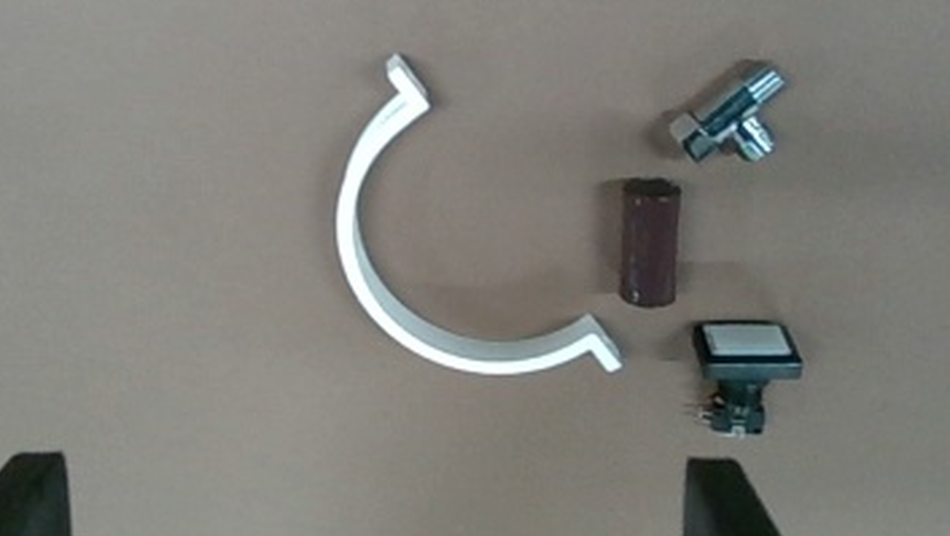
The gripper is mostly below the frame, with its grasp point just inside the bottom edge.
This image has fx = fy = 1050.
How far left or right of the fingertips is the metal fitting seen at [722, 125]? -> Approximately 14.8 centimeters to the right.
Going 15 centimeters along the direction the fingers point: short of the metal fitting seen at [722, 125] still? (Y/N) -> Y
